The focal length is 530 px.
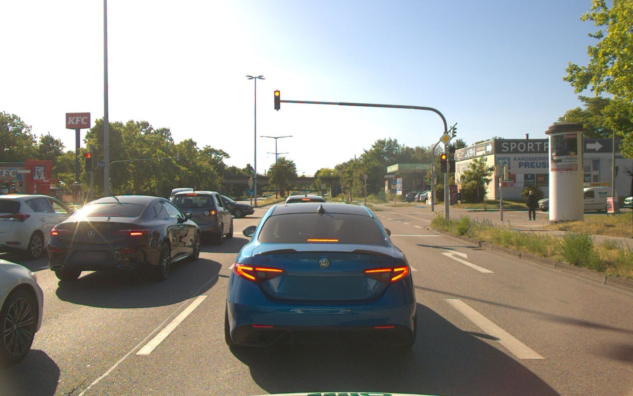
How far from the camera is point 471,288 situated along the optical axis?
9.01m

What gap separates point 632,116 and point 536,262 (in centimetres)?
792

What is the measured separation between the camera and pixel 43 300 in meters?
5.03

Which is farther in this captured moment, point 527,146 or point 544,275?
point 527,146

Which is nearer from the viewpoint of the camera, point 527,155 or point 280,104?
point 280,104

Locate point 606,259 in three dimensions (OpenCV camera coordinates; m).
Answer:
(5.66, 1.23, 10.59)

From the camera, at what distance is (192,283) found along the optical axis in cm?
910

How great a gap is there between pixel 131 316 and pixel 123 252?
1994mm

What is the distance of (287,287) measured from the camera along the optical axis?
15.1 feet

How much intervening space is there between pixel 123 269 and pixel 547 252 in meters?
9.74

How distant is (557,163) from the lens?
22659mm

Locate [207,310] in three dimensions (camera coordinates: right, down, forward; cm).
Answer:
(-149, 143, 695)

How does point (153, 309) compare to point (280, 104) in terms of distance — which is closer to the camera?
point (153, 309)

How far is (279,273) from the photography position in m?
4.61

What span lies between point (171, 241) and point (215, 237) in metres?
6.08

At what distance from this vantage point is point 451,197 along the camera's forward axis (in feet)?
183

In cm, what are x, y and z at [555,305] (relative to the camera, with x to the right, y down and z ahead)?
(337, 152, 770)

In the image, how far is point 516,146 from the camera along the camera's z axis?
5535 centimetres

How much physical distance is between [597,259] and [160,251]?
8.40 m

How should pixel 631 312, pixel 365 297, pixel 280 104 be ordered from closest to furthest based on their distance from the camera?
pixel 365 297 → pixel 631 312 → pixel 280 104

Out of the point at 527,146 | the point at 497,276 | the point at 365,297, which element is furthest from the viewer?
the point at 527,146

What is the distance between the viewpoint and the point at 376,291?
15.2ft

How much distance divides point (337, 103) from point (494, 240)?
1072 cm
